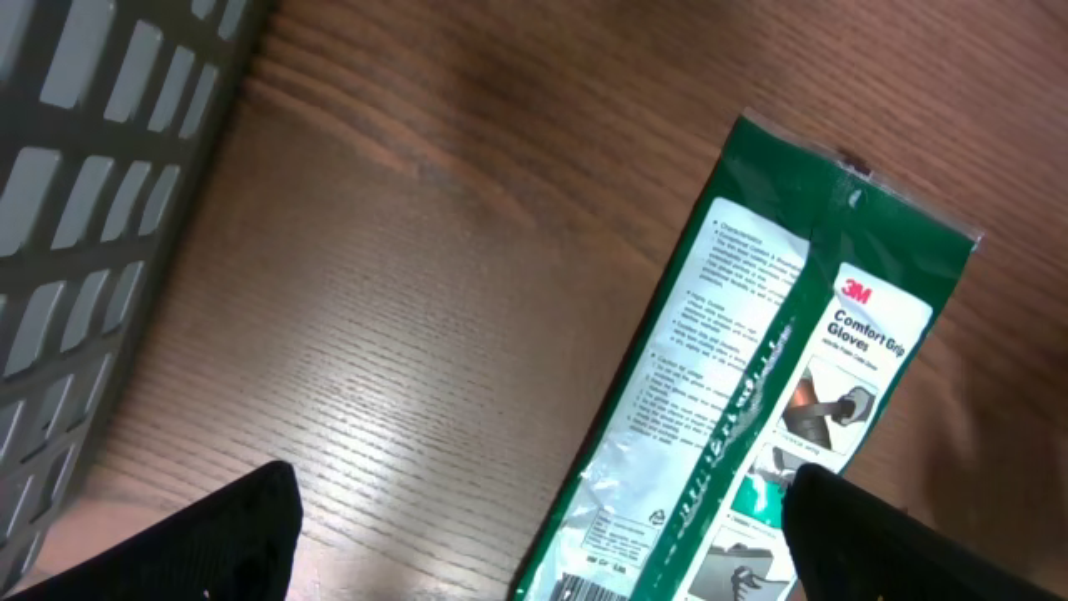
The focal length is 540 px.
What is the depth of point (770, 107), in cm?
25.6
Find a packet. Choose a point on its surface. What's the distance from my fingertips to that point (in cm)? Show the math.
Where the fingertips would meet: pixel (533, 493), depth ≈ 9.5 cm
Packet: pixel (813, 269), depth ≈ 25.5 cm
Ahead = object depth − fingertip depth = 25.5 − 9.5 = 16.0 cm
Right of the fingertips ≈ 13.0 cm
Down from the fingertips ≈ -4.9 cm
Straight-line distance = √(ahead² + right² + down²) = √(16.0² + 13.0² + (-4.9)²) = 21.2 cm
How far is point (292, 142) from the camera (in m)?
0.24
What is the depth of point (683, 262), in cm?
25.3
